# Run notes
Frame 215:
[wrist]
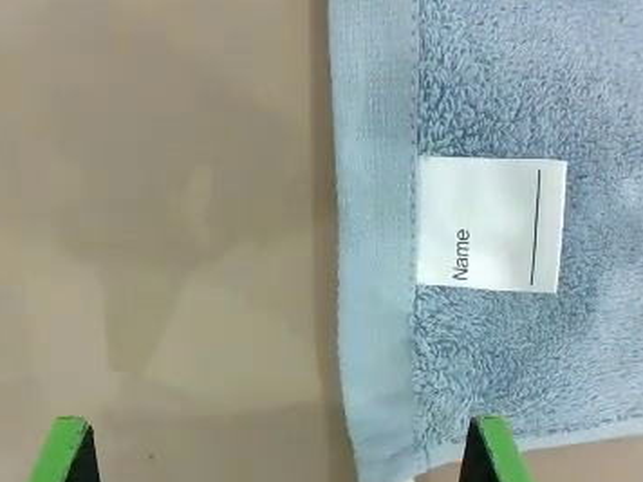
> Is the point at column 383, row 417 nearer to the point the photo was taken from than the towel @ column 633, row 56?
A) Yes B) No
B
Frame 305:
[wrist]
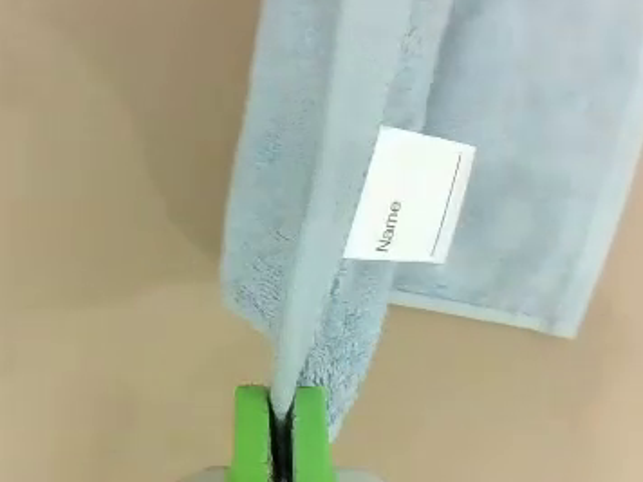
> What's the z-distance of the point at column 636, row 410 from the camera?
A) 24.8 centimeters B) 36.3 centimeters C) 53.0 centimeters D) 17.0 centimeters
B
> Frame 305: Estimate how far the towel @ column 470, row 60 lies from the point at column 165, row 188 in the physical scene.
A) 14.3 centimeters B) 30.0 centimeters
A
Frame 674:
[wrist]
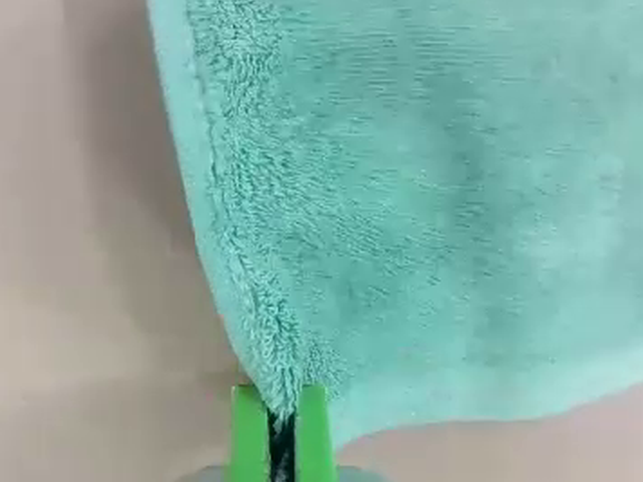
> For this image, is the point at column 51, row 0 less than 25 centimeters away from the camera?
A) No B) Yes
B
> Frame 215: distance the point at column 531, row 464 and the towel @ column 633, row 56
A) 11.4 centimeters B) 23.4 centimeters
A
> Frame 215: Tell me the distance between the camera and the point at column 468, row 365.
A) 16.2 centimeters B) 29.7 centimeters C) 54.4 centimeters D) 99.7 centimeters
A
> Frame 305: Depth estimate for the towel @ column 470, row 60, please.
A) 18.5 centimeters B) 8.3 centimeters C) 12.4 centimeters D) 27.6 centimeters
D
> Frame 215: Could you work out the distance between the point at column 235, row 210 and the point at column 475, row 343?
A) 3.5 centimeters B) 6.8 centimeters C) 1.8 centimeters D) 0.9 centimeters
B
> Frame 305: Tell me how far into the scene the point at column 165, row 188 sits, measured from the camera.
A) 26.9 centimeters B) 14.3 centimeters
A
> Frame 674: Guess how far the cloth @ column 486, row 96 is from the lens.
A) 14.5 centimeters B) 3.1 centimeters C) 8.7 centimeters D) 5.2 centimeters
A
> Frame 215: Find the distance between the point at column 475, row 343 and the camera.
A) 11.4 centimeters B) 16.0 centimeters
B
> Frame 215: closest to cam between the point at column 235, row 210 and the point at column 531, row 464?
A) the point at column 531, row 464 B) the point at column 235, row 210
B
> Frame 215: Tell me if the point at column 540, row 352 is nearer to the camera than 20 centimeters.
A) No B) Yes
B
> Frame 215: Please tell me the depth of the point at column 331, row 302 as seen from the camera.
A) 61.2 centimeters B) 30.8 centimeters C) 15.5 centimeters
C
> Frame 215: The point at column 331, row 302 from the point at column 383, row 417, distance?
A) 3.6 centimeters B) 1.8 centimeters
A
